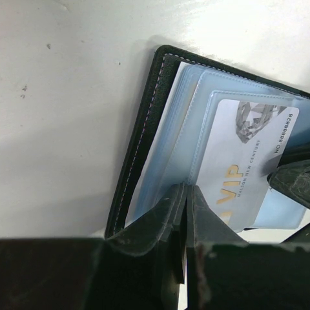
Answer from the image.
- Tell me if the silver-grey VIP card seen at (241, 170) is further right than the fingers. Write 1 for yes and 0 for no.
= 1
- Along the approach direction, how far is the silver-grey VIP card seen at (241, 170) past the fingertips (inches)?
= 0.6
